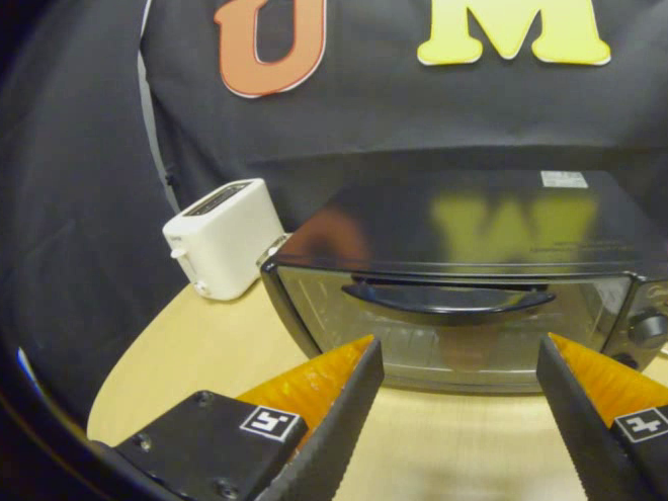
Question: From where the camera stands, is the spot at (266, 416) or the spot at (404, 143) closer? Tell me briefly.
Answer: The spot at (266, 416) sits closer.

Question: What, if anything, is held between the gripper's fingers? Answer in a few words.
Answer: Nothing; the gripper is empty.

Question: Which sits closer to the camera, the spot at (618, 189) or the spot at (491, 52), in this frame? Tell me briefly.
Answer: The nearer one is the spot at (618, 189).

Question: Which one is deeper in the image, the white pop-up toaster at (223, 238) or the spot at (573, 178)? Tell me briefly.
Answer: That's the white pop-up toaster at (223, 238).

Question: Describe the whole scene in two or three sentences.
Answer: A black toaster oven with a closed glass door sits on a pale wooden table, with a white pop-up toaster to its left. Behind them hangs a black backdrop with a large orange letter and a large yellow letter on it, both reflected in the oven's glossy top. The two fingers of an open gripper, with orange inner parts and black-and-white markers, reach in from the bottom.

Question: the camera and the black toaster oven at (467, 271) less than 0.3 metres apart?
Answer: yep

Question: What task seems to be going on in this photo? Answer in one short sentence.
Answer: The gripper seems to be approaching a black toaster oven, perhaps to open its door.

